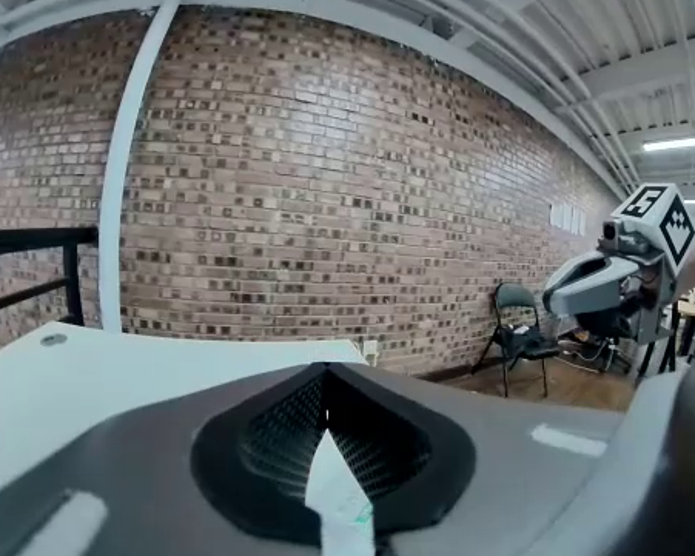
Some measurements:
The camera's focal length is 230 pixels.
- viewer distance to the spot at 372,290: 136.3 centimeters
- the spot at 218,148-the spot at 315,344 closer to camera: The spot at 315,344
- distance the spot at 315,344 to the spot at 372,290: 81.6 centimeters
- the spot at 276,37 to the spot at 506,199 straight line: 198.6 centimeters
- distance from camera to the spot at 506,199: 164.7 centimeters
